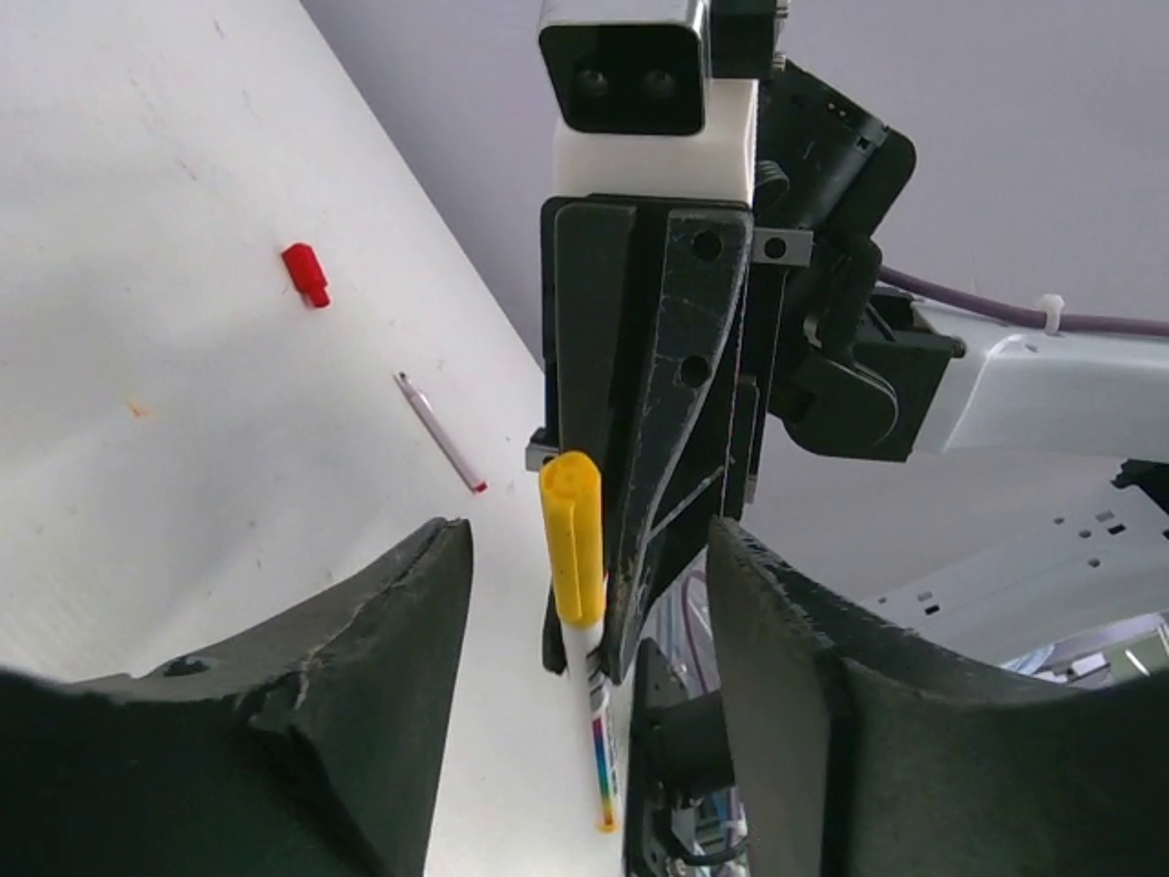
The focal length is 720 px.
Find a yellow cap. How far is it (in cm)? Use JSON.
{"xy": [570, 479], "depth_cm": 14.1}
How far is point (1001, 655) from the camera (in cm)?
38.9
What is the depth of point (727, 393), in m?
0.21
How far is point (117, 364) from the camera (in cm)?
24.9
